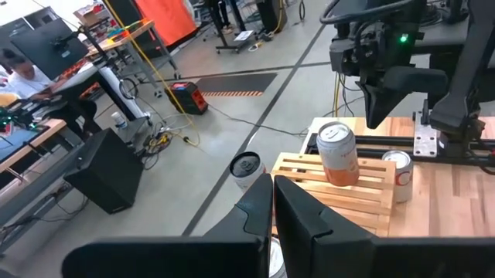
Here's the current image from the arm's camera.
Q: Determine the physical width of the can @ (336,139). [cm]
A: 6.3
Q: Please estimate how far the canned beverage @ (246,167) lies from the can @ (336,139). [cm]
A: 16.5
